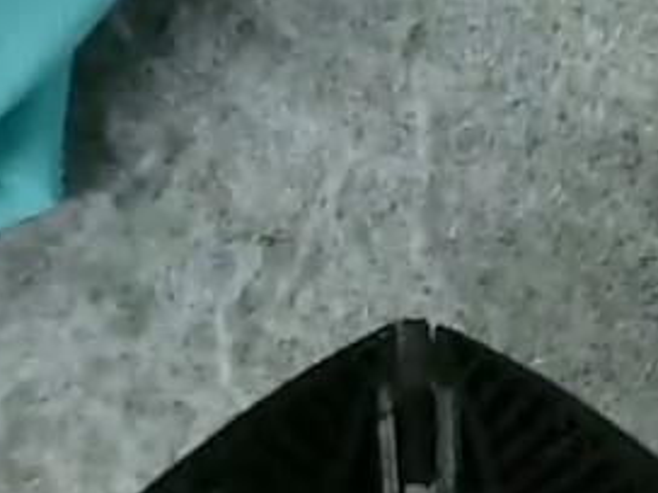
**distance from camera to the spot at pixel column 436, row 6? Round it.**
around 16 cm

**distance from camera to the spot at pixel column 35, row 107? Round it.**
around 15 cm

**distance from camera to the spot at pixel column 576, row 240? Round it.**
around 16 cm

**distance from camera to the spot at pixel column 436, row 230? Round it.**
around 16 cm

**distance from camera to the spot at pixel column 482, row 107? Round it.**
around 16 cm

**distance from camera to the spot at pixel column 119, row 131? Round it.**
around 16 cm

